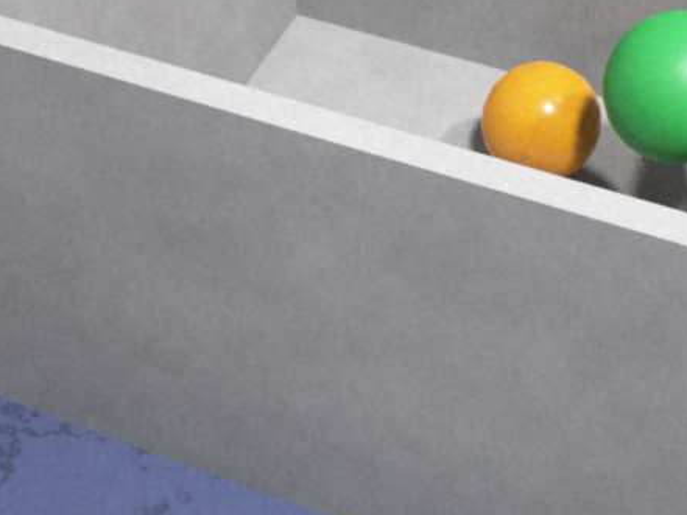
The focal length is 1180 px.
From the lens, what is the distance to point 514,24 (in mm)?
633

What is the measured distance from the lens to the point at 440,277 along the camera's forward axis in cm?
34.1

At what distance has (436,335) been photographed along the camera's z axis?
36.3 centimetres

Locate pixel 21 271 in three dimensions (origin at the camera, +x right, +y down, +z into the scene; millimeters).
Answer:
(-117, 5, 440)

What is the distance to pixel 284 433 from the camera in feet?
1.477

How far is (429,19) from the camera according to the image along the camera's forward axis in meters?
0.656

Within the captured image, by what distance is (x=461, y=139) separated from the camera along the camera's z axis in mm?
626

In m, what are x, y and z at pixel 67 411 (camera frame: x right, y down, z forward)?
(-0.118, 0.066, 0.515)

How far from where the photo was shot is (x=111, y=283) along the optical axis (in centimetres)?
42.0

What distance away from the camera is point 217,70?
24.33 inches

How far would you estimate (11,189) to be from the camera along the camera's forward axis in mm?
401

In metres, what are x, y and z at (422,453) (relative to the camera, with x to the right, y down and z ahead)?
(0.028, 0.070, 0.419)
